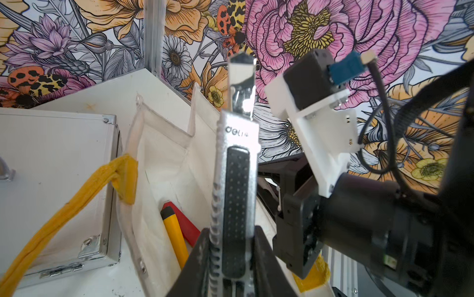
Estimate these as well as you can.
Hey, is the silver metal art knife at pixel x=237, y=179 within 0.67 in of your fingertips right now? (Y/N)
N
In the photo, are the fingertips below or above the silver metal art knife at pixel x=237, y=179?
below
